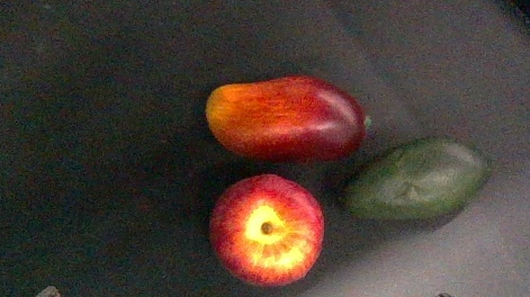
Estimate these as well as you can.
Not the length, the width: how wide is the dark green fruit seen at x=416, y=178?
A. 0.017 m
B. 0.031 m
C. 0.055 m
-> C
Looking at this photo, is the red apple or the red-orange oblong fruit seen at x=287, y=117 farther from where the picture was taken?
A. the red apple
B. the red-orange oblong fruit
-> B
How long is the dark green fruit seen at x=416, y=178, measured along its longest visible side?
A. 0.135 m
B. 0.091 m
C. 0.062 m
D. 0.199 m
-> B
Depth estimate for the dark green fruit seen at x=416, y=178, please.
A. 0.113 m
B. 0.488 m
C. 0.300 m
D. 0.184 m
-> C
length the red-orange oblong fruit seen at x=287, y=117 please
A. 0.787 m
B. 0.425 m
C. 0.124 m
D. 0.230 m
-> C
